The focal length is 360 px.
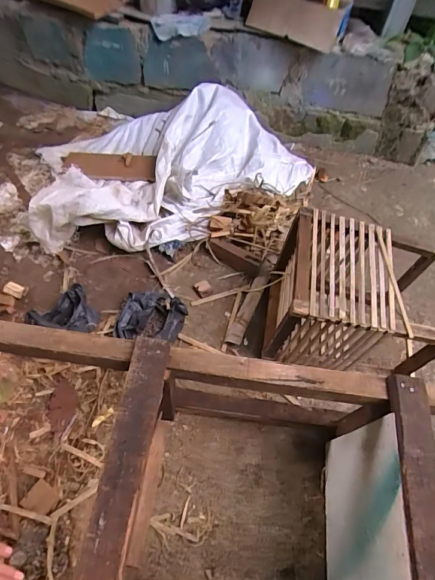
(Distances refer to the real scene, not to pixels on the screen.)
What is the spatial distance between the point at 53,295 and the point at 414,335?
95.3cm

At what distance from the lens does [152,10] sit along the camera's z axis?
1.387 m

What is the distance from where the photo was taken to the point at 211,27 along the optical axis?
142.2 centimetres

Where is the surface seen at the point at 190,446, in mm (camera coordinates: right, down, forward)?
(-66, 377, 871)

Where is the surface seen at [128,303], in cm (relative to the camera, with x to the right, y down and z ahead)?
(-25.4, 3.8, 103.2)

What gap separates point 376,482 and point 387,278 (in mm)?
459

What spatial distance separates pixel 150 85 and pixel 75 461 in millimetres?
1413

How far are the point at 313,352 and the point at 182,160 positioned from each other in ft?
2.671

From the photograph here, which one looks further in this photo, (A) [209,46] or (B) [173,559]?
(A) [209,46]

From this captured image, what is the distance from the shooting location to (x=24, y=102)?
5.252 feet

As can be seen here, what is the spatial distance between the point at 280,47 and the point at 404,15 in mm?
627

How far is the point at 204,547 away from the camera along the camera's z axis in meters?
0.763

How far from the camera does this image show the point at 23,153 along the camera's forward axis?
4.642 ft

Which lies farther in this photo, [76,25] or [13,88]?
[13,88]

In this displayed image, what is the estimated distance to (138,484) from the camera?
509 millimetres

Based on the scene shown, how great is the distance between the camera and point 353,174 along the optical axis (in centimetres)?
154.9

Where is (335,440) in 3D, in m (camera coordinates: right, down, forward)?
(0.262, 0.333, 0.803)

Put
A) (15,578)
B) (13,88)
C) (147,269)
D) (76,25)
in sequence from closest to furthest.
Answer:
(15,578) → (147,269) → (76,25) → (13,88)

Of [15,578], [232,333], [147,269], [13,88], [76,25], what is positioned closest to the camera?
[15,578]

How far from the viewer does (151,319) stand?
3.434 ft

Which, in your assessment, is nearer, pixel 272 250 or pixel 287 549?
pixel 287 549

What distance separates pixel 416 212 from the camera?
4.637 feet

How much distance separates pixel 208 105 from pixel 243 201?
0.468 metres
